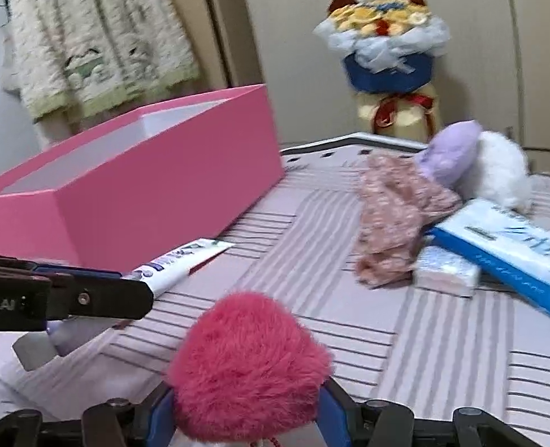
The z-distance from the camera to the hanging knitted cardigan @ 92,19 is 102.4 cm.
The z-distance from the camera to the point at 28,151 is 150.8 cm.
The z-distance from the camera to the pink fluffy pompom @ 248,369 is 12.3 cm.
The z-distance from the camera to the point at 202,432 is 11.7 cm.
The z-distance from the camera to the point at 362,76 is 82.1 cm.
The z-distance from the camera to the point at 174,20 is 119.9 cm.
